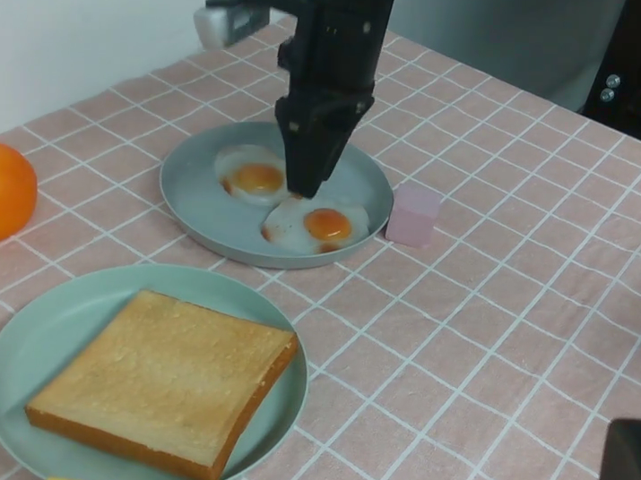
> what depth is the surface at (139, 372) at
51.2 cm.
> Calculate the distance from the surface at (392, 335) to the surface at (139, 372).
20.4 cm.
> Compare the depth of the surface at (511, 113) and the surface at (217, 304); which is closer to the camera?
The surface at (217, 304).
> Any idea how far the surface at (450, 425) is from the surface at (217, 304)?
19.2 cm.
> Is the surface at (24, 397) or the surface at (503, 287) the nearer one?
The surface at (24, 397).
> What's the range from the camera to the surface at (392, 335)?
62.4 cm.
